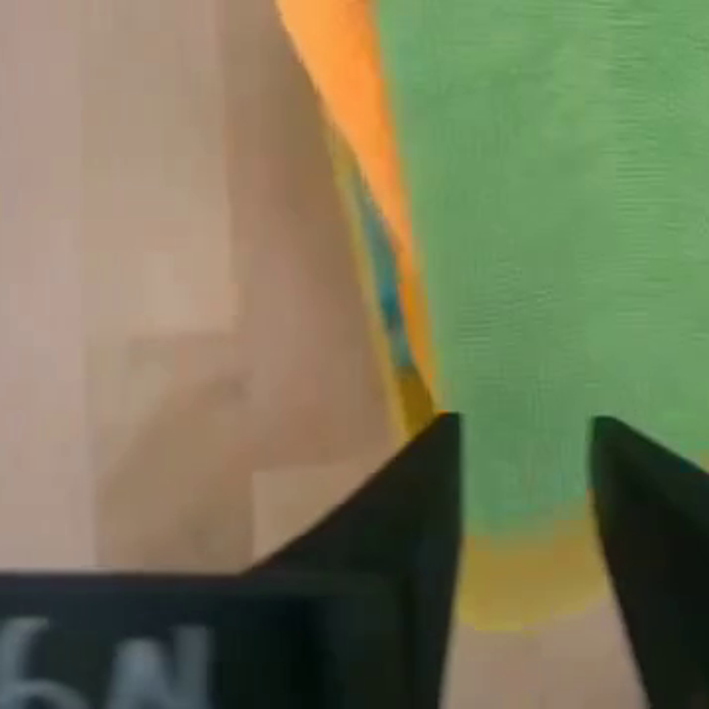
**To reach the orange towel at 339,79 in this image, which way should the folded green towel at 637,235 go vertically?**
up

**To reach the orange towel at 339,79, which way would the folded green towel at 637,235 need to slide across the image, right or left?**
left

